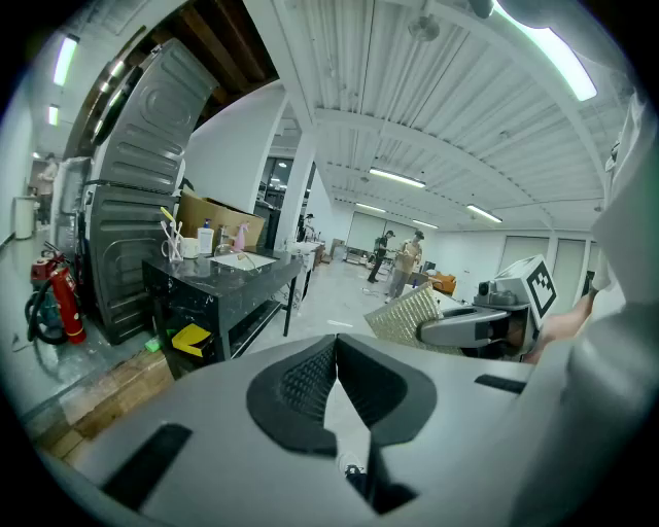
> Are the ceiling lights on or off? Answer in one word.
On
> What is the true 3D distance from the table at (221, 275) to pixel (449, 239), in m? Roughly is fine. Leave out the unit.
6.8
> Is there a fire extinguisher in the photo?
Yes, there is a red fire extinguisher on the left.
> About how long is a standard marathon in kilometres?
About 42 kilometres
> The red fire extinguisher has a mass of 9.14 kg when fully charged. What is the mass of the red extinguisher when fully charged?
9.14 kg
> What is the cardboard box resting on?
The cardboard box is on the black table.
